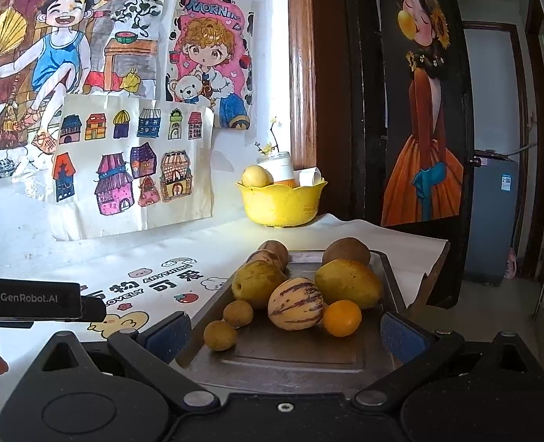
the striped melon at 296,304 to the mango at 348,282 dist: 6 cm
est. distance the dark door at 423,110 to the yellow-green pear at 256,282: 106 cm
depth at the dark door at 423,110: 99 cm
nearest to cam (pixel 258,132|the yellow bowl at 280,204): the yellow bowl at 280,204
the yellow-green pear at 256,282 or the metal tray at 290,357 in front: the metal tray
distance camera to pixel 481,76: 166 cm
estimated depth of the striped melon at 296,304: 24 cm
